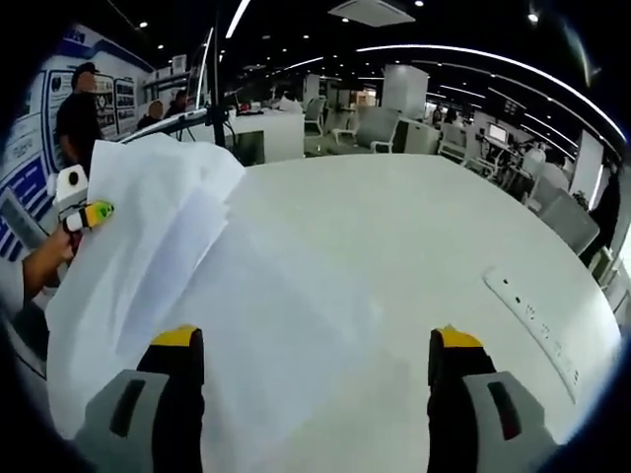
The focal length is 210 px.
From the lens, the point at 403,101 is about 4784 mm away.
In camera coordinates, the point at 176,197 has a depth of 148 mm.
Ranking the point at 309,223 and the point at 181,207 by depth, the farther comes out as the point at 309,223.
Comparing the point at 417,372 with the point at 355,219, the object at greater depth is the point at 355,219.
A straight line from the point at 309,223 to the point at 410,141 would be 3340 mm long.
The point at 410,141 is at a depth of 2808 mm.
